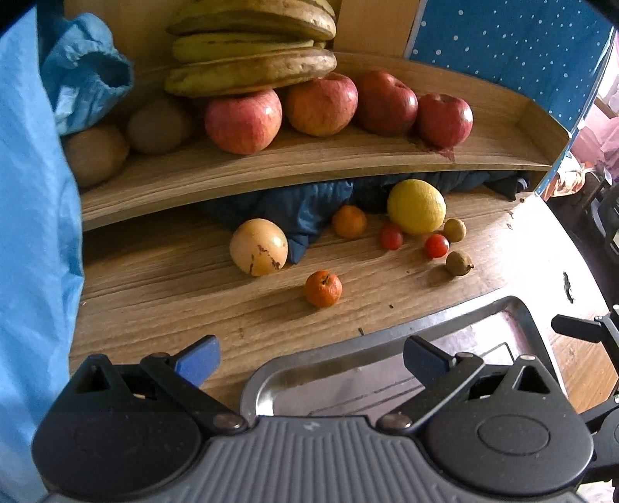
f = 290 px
Is the pale round fruit near 258,252 too wide for a 3 cm grip? (Y/N)
Y.
To end up at the lemon, should the pale round fruit near 258,252 be nudged left or right?
right
